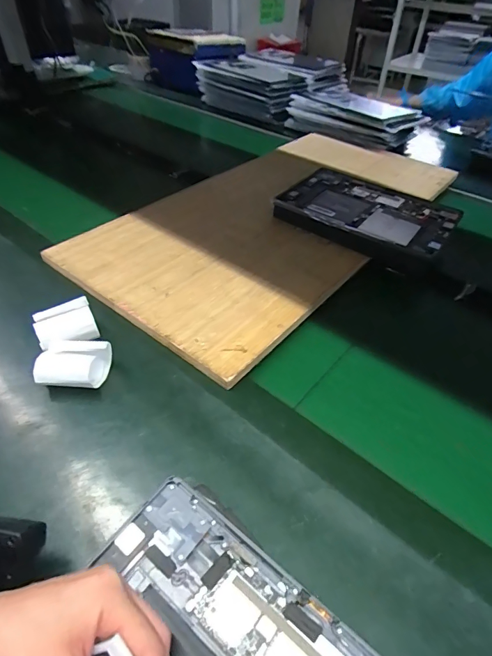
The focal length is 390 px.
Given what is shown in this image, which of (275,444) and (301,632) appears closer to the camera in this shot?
(301,632)

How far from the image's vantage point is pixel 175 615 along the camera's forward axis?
0.838 ft

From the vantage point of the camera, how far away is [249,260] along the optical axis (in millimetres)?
547

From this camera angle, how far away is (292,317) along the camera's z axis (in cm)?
46.3

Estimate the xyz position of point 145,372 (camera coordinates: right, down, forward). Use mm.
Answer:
(-108, 49, 422)

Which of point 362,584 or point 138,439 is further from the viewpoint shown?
point 138,439

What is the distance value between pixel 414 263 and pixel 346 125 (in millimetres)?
529

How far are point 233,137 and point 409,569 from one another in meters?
1.071

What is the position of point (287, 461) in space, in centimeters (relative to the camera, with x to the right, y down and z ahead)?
(3.7, 11.9, 34.9)

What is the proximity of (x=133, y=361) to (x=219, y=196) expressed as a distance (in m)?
0.361

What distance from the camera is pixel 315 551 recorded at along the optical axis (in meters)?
0.304

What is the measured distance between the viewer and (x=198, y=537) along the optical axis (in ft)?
0.939

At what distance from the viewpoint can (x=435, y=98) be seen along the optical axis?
1.184 m

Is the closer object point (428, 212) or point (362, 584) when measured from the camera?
point (362, 584)

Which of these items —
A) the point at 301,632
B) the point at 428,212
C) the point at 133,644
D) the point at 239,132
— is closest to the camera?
the point at 133,644

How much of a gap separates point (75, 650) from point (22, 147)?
1.150m

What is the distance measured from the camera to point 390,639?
0.264 m

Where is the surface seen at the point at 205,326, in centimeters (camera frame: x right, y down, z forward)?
(-4.7, -0.1, 44.9)

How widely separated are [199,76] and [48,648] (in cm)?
120.4

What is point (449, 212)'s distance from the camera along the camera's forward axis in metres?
0.606

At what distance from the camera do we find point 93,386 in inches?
15.38

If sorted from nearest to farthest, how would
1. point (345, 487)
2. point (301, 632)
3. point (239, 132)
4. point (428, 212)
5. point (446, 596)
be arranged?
1. point (301, 632)
2. point (446, 596)
3. point (345, 487)
4. point (428, 212)
5. point (239, 132)

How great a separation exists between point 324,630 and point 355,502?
0.330 feet
